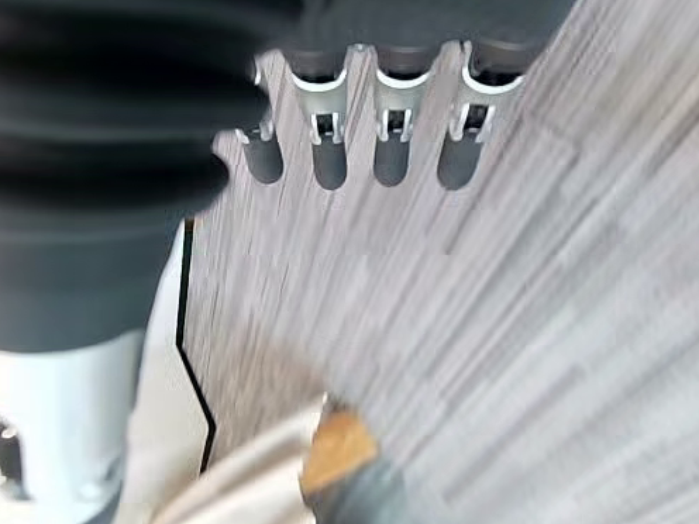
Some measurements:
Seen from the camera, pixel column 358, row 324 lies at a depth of 41.9 in.
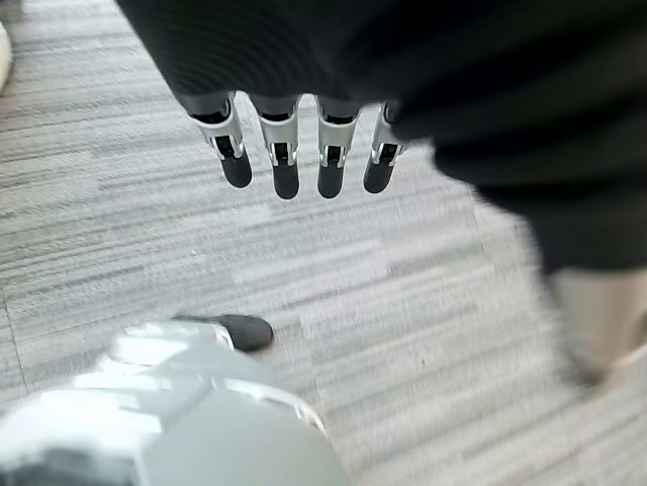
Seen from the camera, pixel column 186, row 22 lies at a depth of 2.4 in.
